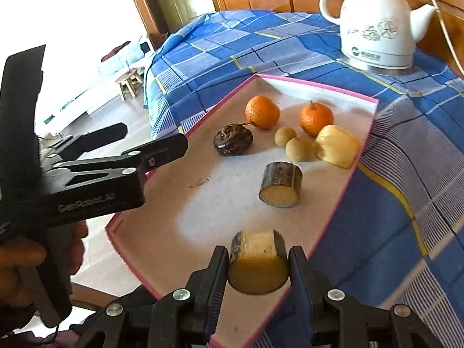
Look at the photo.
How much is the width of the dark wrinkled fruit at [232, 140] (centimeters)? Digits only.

4.6

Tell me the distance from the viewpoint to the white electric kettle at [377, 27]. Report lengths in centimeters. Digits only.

25.5

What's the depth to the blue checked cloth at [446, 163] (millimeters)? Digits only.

202

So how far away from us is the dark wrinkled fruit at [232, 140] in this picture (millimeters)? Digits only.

240

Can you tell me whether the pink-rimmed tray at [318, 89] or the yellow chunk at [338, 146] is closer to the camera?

yellow chunk

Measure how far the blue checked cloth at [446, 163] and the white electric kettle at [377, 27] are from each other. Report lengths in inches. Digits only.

9.5

